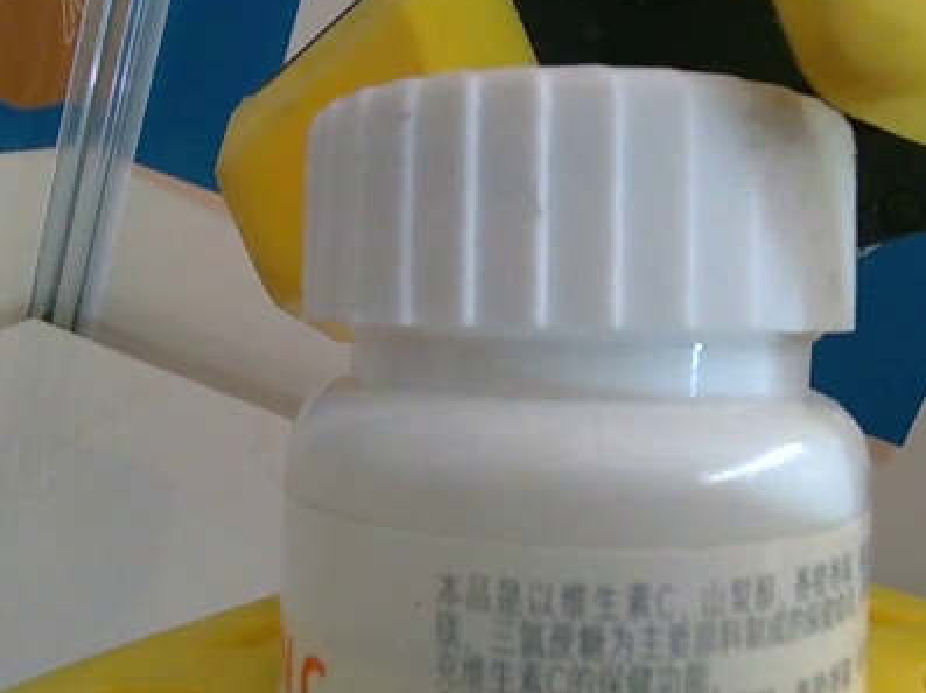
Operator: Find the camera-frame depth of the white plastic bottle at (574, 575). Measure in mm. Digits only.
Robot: 49
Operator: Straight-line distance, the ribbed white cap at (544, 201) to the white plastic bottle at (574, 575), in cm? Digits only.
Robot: 2.0
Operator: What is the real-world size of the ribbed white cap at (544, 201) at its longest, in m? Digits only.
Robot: 0.037
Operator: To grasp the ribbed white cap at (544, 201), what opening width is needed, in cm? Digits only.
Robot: 1.5
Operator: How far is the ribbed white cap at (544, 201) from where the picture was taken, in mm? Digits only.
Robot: 51
